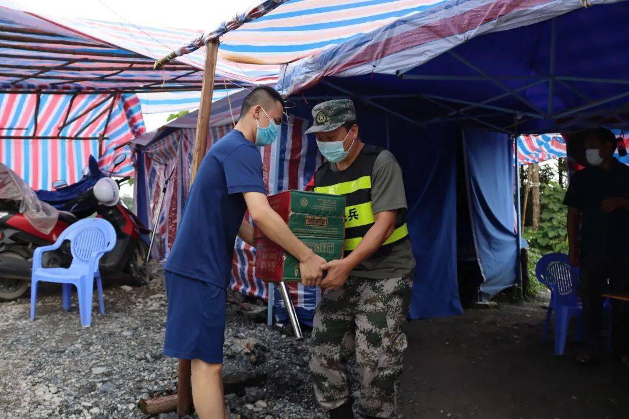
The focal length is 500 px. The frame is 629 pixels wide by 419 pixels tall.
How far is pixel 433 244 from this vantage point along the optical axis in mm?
5656

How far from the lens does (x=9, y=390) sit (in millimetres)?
3238

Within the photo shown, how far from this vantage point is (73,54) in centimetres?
530

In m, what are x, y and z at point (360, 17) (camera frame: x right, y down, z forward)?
(0.43, -1.79, 4.60)

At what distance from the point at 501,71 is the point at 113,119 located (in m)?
8.33

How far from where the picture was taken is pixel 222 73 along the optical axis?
16.3 ft

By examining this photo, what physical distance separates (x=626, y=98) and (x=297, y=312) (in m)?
3.88

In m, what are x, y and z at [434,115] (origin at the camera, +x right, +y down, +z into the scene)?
(1.34, -1.05, 5.55)

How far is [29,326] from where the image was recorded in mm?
4625

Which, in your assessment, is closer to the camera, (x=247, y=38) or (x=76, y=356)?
(x=76, y=356)

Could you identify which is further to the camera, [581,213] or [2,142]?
[2,142]

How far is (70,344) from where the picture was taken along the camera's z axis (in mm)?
4168

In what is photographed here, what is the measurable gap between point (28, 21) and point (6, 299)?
3217 mm

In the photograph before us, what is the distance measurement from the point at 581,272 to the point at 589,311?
336mm

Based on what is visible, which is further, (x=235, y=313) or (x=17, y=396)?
(x=235, y=313)

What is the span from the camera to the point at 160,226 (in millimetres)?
8727

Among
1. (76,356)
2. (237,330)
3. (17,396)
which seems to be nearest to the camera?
(17,396)

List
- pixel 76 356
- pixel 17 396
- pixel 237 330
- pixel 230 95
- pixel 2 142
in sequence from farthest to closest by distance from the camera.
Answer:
pixel 2 142 → pixel 230 95 → pixel 237 330 → pixel 76 356 → pixel 17 396

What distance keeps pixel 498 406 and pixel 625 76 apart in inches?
123

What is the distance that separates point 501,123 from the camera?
6.26m

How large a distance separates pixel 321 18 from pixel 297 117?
948mm

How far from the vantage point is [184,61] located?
4602 millimetres

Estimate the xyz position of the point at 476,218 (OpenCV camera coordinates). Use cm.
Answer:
(204, 11, 621)
